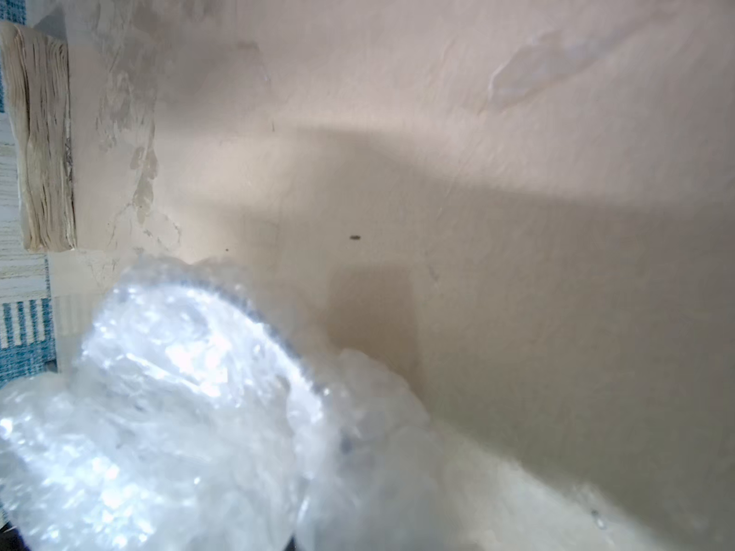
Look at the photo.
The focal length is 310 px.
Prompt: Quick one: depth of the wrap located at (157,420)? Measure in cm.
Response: 8.8 cm

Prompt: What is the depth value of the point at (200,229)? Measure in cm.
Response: 19.4 cm

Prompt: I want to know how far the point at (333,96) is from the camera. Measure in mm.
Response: 126 mm

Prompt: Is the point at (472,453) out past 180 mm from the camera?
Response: no

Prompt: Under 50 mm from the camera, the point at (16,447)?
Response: no

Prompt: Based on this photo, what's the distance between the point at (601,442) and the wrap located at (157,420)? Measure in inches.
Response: 5.0 in

